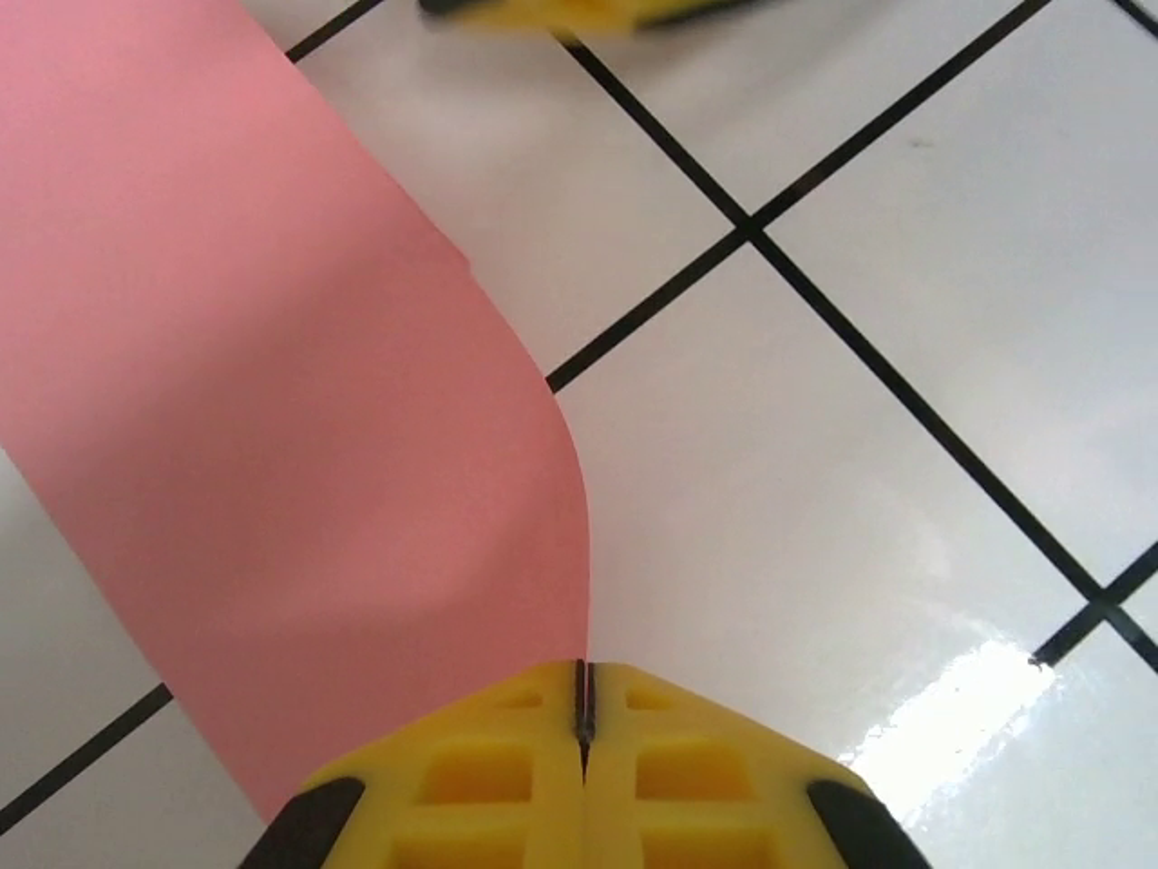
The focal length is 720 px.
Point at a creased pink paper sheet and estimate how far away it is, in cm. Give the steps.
Pixel: (275, 417)
Opposite edges: (41, 499), (436, 230)
Size in the image = sqrt((436 - 41)**2 + (499 - 230)**2) = 478 px
Physical size ~ 9.8 cm
Depth = focal length * physical size / size in the image = 720 * 9.8 / 478 = 14.8 cm
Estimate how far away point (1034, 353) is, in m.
0.143
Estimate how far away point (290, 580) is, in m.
0.138
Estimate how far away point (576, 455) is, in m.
0.143
